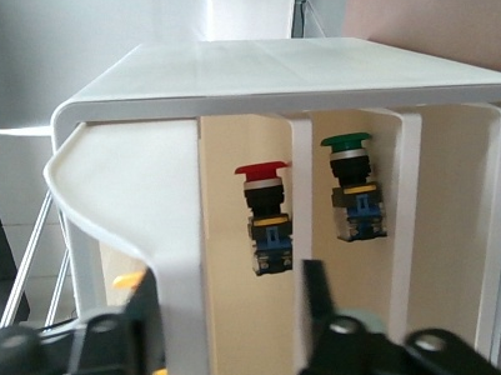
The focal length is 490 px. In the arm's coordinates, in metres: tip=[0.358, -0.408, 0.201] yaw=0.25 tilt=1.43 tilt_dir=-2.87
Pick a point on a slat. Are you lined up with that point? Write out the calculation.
Slat: at (181, 238)
Where the gripper would land if it went straight down: right of the image
Gap right in the image ≈ 0.008 m (measured parallel to the ground, though from here the point appears left of the landing spot)
Gap up in the image ≈ 0.026 m
Image right, in the arm's axes = (cos(yaw), sin(yaw)) = (cos(0.25), sin(0.25)) = (0.969, 0.247)
Image up, in the arm's axes = (-sin(yaw), cos(yaw)) = (-0.247, 0.969)
Move = gap right · image right + gap up · image up = 0.008 · (0.969, 0.247) + 0.026 · (-0.247, 0.969) = (0.001, 0.027) m
New position = tip + move = (0.358, -0.408) + (0.001, 0.027) = (0.359, -0.381) m
Length of the move = √(0.001² + 0.027²) = 0.027 m
Lined up (within 0.02 m)? 0.027 ≥ 0.02, so no
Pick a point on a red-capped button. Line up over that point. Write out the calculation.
Red-capped button: at (264, 188)
Where the gripper would land if it went straight down: right of the image
Gap right in the image ≈ -0.176 m
Gap up in the image ≈ -0.007 m
Image right, in the arm's axes = (cos(yaw), sin(yaw)) = (cos(0.25), sin(0.25)) = (0.969, 0.247)
Image up, in the arm's axes = (-sin(yaw), cos(yaw)) = (-0.247, 0.969)
Move = gap right · image right + gap up · image up = -0.176 · (0.969, 0.247) + (-0.007) · (-0.247, 0.969) = (-0.169, -0.050) m
New position = tip + move = (0.358, -0.408) + (-0.169, -0.050) = (0.189, -0.458) m
Length of the move = √((-0.169)² + (-0.050)²) = 0.176 m
Lined up to begin with (within 0.02 m)? 0.176 ≥ 0.02, so no
